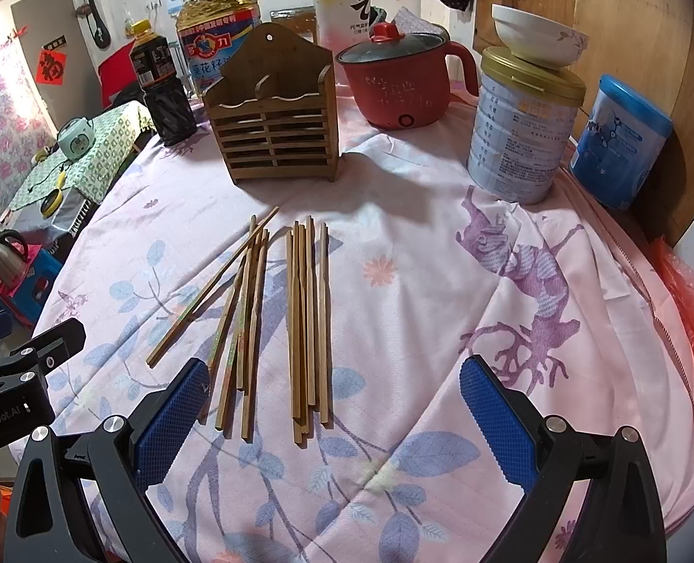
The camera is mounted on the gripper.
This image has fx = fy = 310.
Do you see a red electric pot anywhere? Reply YES or NO. -> YES
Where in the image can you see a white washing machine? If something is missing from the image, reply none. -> none
